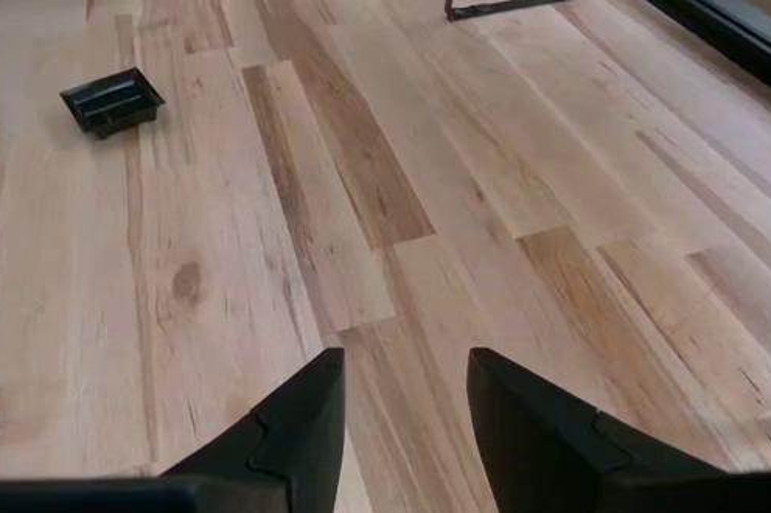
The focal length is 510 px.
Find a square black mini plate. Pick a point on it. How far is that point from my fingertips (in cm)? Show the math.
Where the fingertips would meet: pixel (415, 364), depth ≈ 10.9 cm
Square black mini plate: pixel (112, 103), depth ≈ 38.2 cm
Forward = object depth − fingertip depth = 38.2 − 10.9 = 27.3 cm
Right of the fingertips ≈ -20.4 cm
Down from the fingertips ≈ -15.3 cm
Distance = √(forward² + right² + down²) = √(27.3² + (-20.4)² + (-15.3)²) = 37.4 cm
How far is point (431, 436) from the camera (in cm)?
23.9
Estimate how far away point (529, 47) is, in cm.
44.8
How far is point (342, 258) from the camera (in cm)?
30.4
